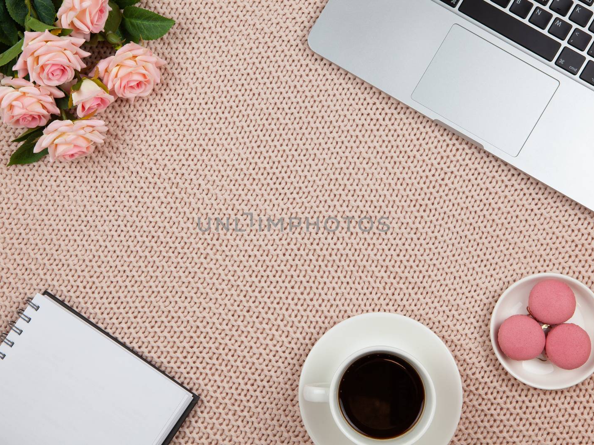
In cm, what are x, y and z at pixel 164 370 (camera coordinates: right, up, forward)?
(-17, -19, 64)

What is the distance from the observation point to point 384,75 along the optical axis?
2.04 ft

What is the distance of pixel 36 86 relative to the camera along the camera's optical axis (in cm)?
59

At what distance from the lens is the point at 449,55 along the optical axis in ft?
2.01

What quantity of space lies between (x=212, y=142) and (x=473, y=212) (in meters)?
0.35

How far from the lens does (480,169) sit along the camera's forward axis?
2.09ft

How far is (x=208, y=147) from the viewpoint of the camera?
2.14 ft

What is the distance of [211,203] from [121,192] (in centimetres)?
12

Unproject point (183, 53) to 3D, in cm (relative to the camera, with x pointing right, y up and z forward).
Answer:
(-15, 22, 66)

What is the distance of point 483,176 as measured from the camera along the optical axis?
2.09ft

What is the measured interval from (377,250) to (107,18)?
0.44 metres

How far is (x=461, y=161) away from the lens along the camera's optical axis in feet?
2.10

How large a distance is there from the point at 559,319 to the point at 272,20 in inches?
20.3

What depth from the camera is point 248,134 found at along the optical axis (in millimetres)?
652

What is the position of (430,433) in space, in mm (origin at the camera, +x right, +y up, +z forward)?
(158, -250, 590)

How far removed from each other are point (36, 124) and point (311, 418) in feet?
1.60

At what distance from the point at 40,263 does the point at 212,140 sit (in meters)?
0.28

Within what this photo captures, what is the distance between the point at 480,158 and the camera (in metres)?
0.64
